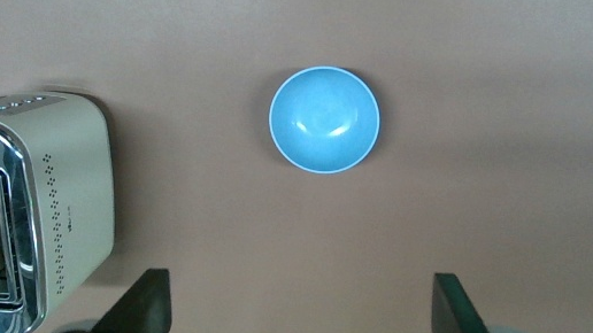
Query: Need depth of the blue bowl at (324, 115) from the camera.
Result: 59.0cm
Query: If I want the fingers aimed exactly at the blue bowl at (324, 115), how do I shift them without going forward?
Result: 0.2cm right; 4.3cm up
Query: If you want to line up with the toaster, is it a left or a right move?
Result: left
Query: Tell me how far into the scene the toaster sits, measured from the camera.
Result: 45.1cm
